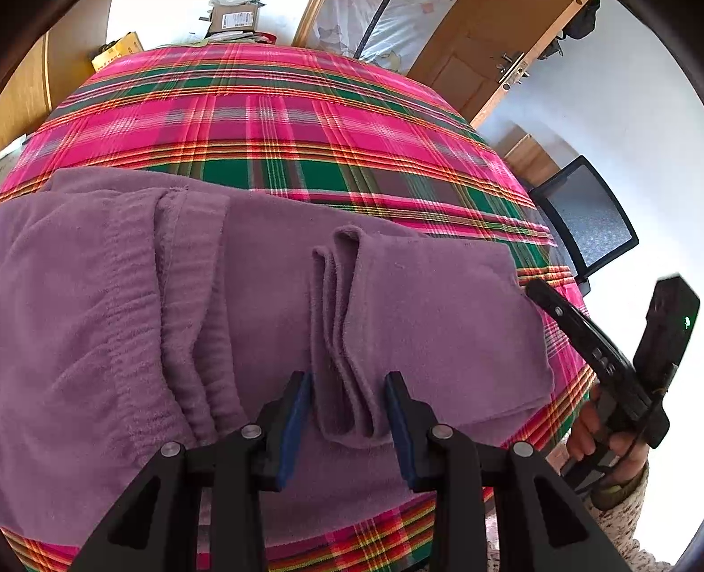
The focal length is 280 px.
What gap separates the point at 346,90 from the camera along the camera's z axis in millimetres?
331

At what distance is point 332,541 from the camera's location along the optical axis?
96 mm

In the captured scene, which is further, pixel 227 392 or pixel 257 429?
pixel 227 392

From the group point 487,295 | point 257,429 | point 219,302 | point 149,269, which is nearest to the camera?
point 257,429

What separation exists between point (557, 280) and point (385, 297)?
0.324 meters

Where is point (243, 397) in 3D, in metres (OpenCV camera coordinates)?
(-0.047, 0.048, 0.108)

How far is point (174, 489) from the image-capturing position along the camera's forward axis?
4.5cm

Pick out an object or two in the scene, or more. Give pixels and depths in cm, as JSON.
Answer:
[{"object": "purple garment", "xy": [270, 280], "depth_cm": 13.6}]

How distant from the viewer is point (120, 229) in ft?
0.294

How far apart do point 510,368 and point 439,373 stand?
0.070m

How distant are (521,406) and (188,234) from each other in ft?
0.766

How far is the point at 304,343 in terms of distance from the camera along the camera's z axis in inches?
5.08

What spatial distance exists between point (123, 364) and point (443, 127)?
0.495m

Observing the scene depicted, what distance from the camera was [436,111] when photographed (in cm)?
43.3

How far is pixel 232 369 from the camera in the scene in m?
0.108

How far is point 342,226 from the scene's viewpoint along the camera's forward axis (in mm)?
170

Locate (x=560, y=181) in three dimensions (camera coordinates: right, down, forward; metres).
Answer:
(0.866, -0.461, 0.861)

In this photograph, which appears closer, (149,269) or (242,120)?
(149,269)
